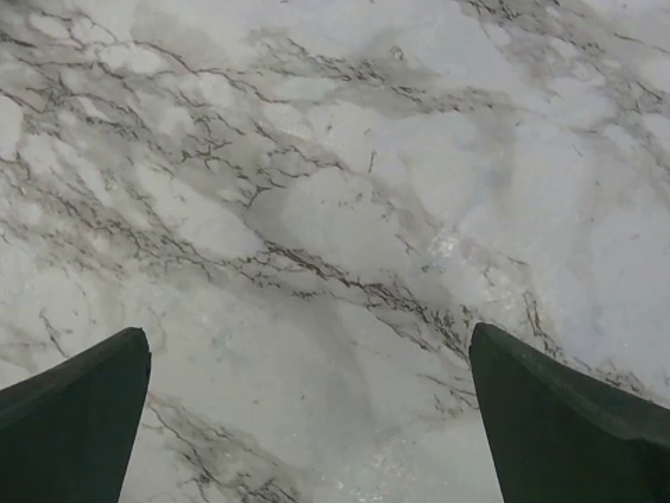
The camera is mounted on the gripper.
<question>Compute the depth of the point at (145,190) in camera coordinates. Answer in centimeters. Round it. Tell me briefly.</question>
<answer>In this image, the depth of the point at (145,190) is roughly 28 centimeters.</answer>
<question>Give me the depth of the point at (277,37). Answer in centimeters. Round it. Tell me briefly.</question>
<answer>The point at (277,37) is at a depth of 27 centimeters.</answer>
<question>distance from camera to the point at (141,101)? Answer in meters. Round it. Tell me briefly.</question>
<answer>The range from the camera to the point at (141,101) is 0.28 meters.</answer>
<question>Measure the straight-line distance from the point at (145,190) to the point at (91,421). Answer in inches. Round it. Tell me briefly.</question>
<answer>As the crow flies, the point at (145,190) to the point at (91,421) is 7 inches.</answer>
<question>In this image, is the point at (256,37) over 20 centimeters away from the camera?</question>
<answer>yep</answer>
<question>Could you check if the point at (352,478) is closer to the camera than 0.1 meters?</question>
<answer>nope</answer>
